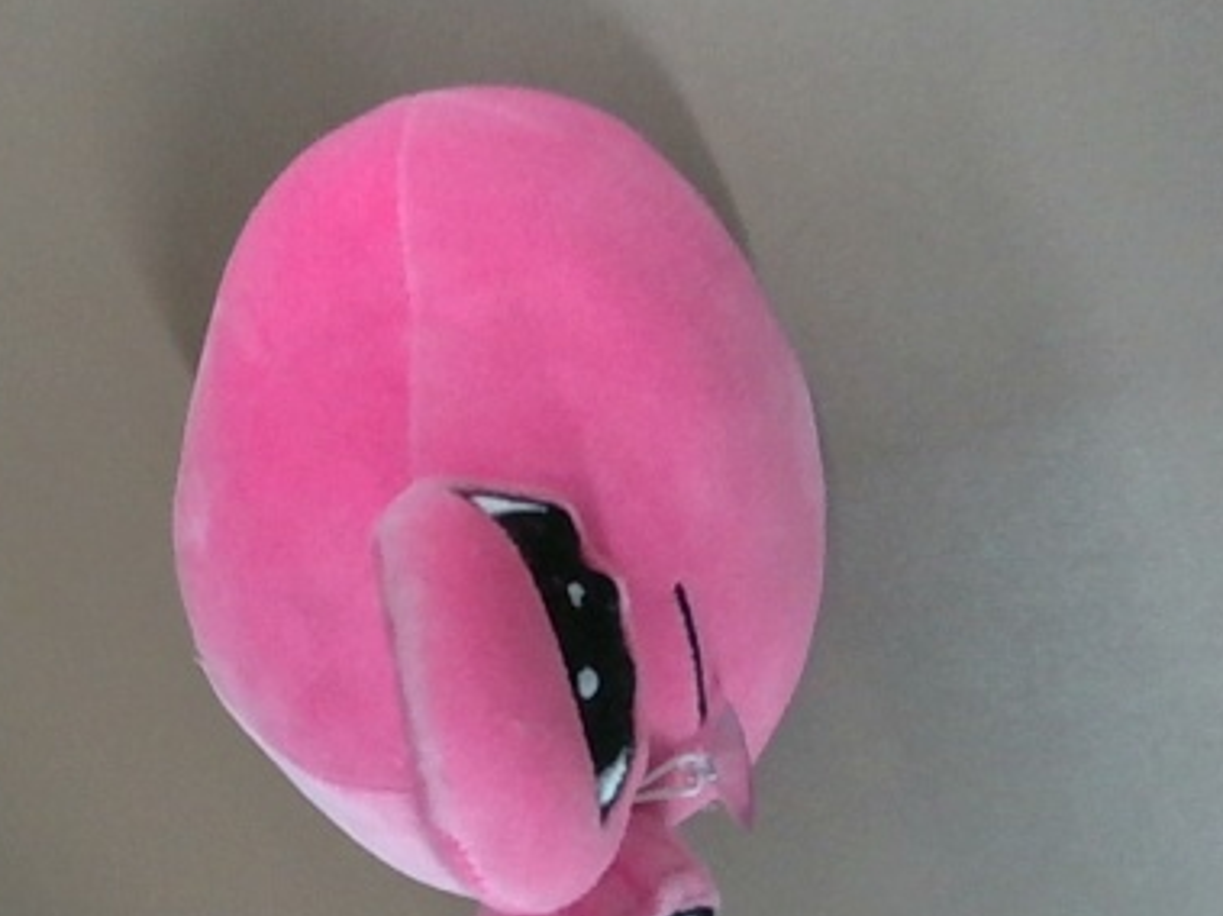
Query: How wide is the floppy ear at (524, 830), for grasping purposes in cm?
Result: 2.2 centimeters.
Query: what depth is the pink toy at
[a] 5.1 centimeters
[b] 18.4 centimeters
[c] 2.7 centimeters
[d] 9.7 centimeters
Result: b
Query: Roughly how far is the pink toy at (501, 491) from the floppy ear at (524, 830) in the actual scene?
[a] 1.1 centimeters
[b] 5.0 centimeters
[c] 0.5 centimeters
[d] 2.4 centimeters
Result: b
